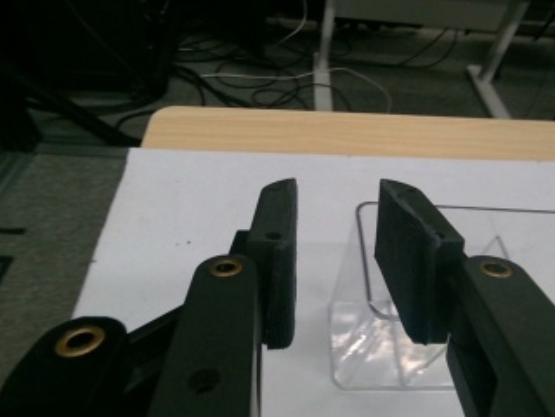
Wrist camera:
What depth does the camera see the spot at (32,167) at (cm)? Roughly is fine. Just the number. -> 121
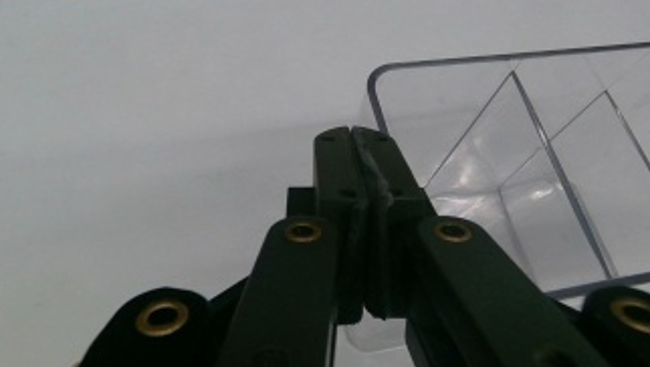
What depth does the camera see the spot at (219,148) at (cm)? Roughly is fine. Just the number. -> 21
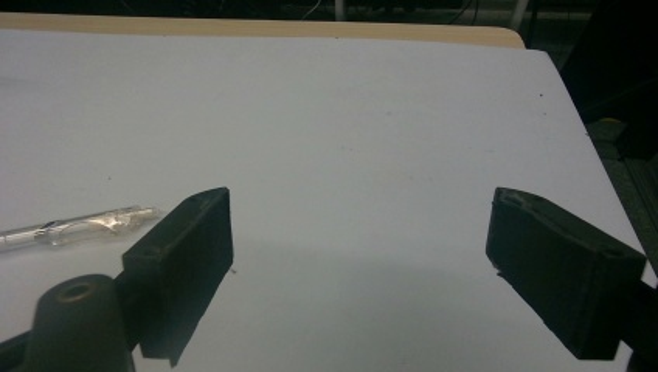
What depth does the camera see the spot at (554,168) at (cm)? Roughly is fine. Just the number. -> 21
